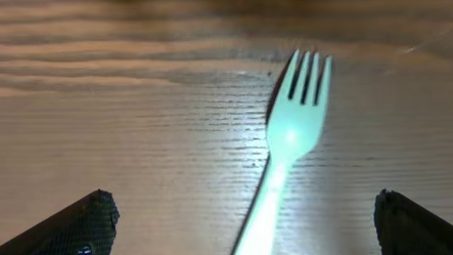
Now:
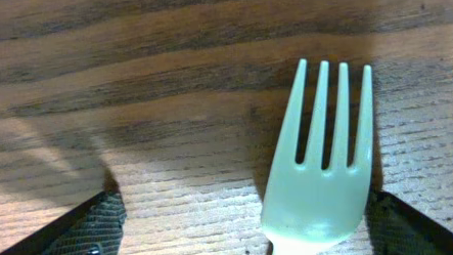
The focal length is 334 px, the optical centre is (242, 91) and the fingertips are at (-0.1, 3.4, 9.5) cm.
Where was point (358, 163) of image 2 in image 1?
[320, 103]
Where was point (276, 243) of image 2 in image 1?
[272, 152]
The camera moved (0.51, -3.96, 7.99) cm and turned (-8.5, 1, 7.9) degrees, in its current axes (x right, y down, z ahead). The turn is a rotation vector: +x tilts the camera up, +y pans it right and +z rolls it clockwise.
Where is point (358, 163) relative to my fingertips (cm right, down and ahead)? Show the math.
Match in image 1: (320, 103)
Lens distortion: small
With the camera's turn undone = (320, 103) rotated by (8.5, -1, -7.9) degrees = (312, 43)
Shift in y = 43 − 163 = -120 px
Pixels from centre = 43 − 91 = -48 px
Depth = (focal length × move down − pixels from centre × move ahead) / shift = (334 × (-3.96) − (-48) × 7.99) / (-120) = (-1322.64 − (-383.52)) / (-120) = -939.12 / (-120) = 7.8 cm
Right of the camera = (x − centre x) × depth / focal length = (358 − 242) × 7.8 / 334 = 2.7 cm
Down from the camera = (y − centre y) × depth / focal length = (163 − 91) × 7.8 / 334 = 1.7 cm
Offset = (right, down, depth) − fingertips = (2.7, 1.7, 7.8) − (-0.1, 3.4, 9.5) = (2.8, -1.7, -1.7) cm
Between the fingers? no
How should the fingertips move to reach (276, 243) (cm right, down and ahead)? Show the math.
Match in image 1: (272, 152)
Lens distortion: small
With the camera's turn undone = (272, 152) rotated by (8.5, -1, -7.9) degrees = (270, 98)
Shift in y = 98 − 243 = -145 px
Pixels from centre = 98 − 91 = 7 px
Depth = (focal length × move down − pixels from centre × move ahead) / shift = (334 × (-3.96) − 7 × 7.99) / (-145) = (-1322.64 − 55.93) / (-145) = -1378.57 / (-145) = 9.5 cm
Right of the camera = (x − centre x) × depth / focal length = (276 − 242) × 9.5 / 334 = 1.0 cm
Down from the camera = (y − centre y) × depth / focal length = (243 − 91) × 9.5 / 334 = 4.3 cm
Offset = (right, down, depth) − fingertips = (1.0, 4.3, 9.5) − (-0.1, 3.4, 9.5) = (1.1, 0.9, 0.0) cm
Between the fingers? yes
